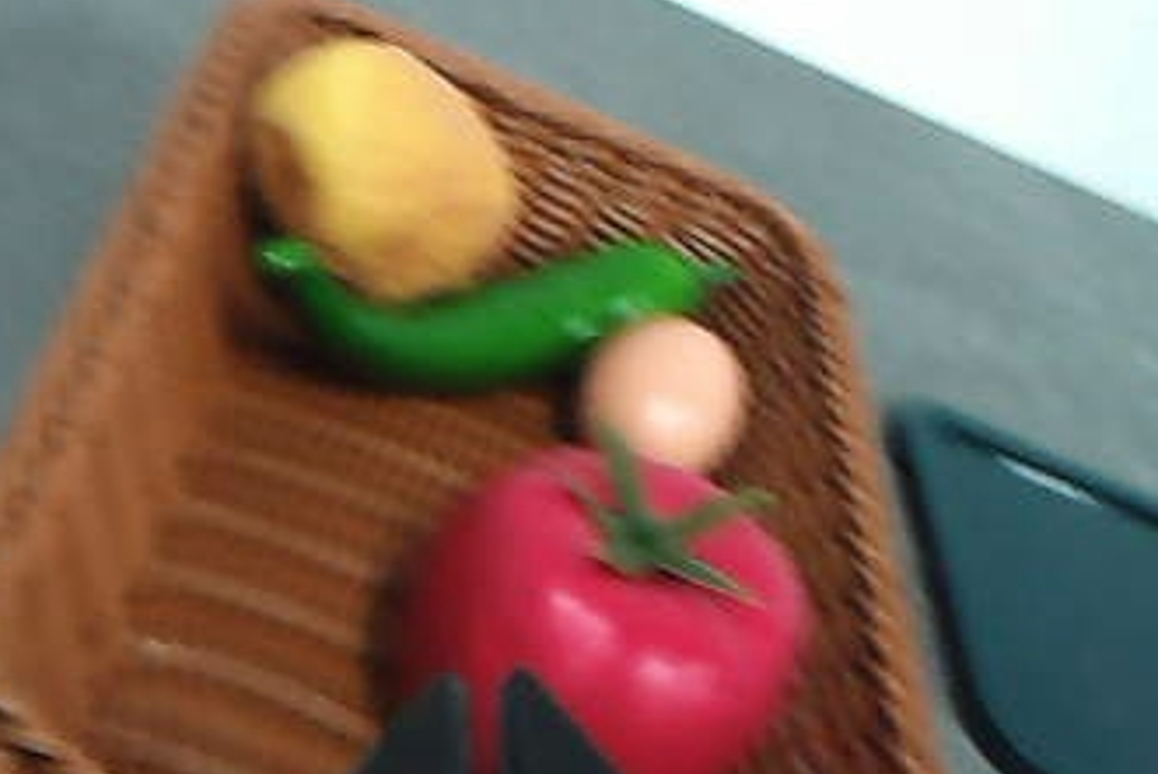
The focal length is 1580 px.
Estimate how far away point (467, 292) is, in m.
0.434
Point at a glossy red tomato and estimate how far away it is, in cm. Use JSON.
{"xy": [599, 611], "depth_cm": 29.6}
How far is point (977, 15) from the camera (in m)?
0.776
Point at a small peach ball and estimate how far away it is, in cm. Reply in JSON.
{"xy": [666, 394], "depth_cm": 41.6}
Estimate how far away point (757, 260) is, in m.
0.480
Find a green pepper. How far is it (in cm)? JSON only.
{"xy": [491, 313], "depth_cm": 42.5}
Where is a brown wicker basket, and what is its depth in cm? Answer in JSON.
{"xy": [92, 618], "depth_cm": 31.5}
